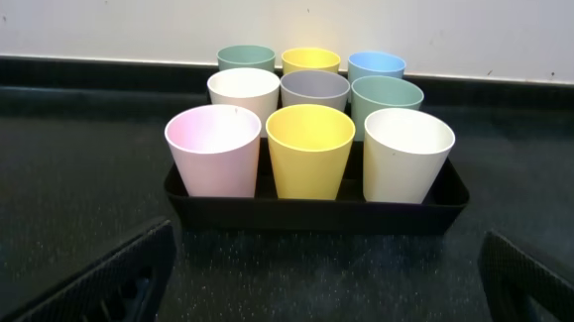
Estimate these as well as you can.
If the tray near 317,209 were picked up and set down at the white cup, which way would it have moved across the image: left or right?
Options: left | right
right
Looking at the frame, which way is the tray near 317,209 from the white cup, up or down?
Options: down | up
down
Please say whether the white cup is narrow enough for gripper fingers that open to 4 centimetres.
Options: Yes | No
No
